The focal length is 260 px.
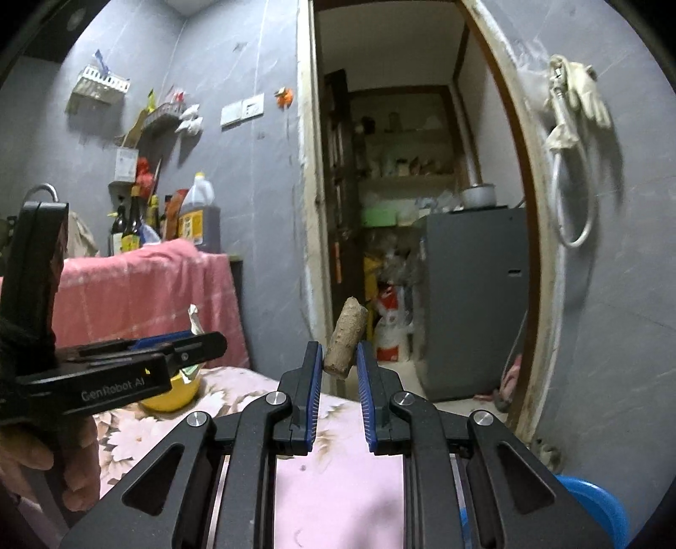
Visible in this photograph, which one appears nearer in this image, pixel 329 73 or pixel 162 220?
pixel 162 220

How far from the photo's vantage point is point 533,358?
24.89 inches

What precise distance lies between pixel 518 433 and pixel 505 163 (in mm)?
1253

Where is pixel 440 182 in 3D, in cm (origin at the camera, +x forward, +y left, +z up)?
(178.3, -81.2, 76.6)

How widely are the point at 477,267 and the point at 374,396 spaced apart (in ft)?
3.39

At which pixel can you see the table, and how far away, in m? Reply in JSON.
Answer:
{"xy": [333, 498], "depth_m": 0.174}

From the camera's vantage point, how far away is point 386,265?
163.6 centimetres

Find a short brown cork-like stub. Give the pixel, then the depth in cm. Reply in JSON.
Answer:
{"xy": [345, 336], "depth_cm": 12.3}

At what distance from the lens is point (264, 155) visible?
714 mm

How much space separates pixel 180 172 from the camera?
2.621 feet

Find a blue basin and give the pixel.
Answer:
(595, 506)

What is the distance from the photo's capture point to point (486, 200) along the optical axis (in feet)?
3.36

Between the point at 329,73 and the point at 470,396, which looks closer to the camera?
the point at 470,396

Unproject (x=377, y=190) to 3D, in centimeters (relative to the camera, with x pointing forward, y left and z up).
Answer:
(189.9, -32.5, 70.0)

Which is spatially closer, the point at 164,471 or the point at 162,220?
the point at 164,471

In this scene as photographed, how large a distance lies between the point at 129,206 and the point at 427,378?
1387mm

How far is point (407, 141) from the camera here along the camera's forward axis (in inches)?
69.73

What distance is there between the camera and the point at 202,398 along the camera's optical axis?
0.35m

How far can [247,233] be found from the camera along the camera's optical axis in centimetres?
75.2

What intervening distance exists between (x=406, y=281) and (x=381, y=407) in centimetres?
157.6
